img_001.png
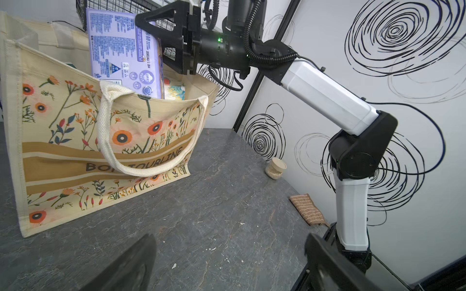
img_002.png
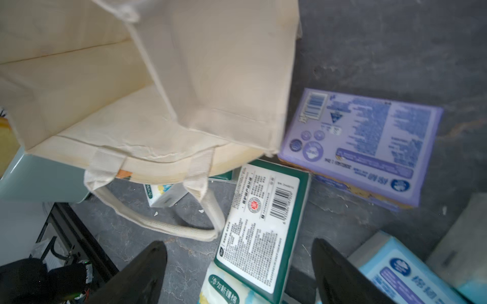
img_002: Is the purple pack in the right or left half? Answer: Right.
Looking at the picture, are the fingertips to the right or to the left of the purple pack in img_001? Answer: Right.
